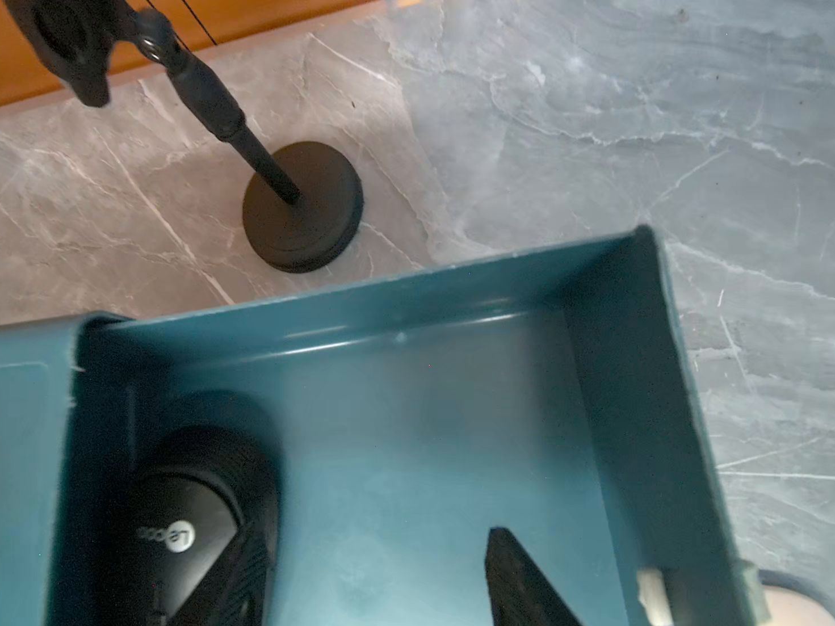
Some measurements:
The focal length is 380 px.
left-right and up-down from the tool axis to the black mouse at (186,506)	0.072 metres left and 0.022 metres down
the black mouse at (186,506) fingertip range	0.081 metres
